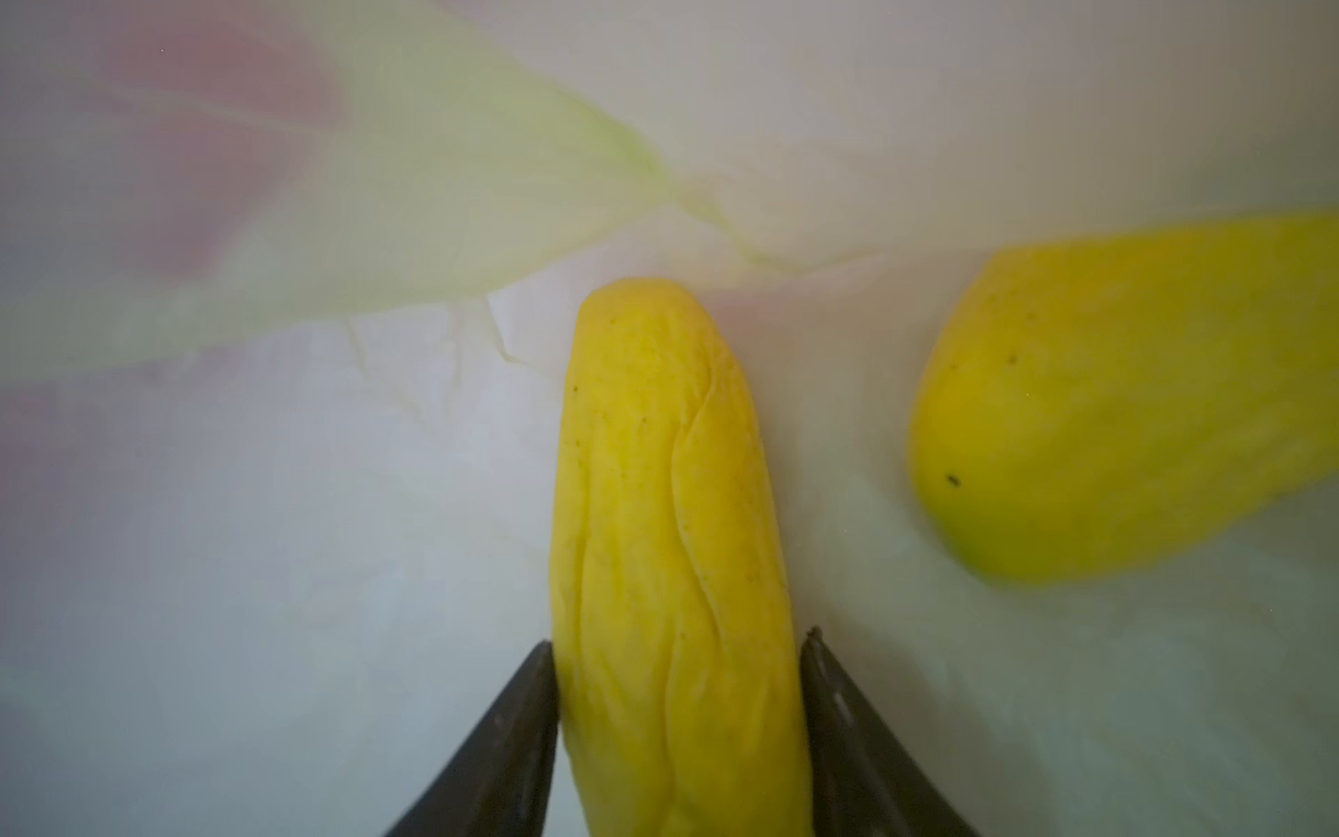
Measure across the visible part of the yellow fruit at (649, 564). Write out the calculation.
Actual span ≈ 4.5 cm
Opposite edges: (550, 575), (782, 551)
Span in the image = √((782 - 550)² + (575 - 551)²) = 233 px
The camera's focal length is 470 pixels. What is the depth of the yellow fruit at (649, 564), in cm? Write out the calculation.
Distance from the camera = focal length × actual span / span in the image = 470 × 4.5 / 233 = 9.1 cm
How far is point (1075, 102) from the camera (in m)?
0.122
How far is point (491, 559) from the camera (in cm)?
15.6
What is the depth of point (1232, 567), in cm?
8.3
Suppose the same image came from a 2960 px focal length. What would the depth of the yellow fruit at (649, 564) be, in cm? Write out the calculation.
Distance from the camera = focal length × actual span / span in the image = 2960 × 4.5 / 233 = 57.2 cm
